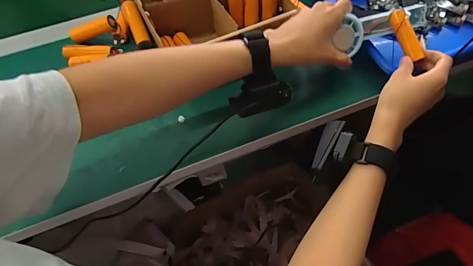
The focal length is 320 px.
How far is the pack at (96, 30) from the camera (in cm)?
47.8
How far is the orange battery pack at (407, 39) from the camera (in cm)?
42.0
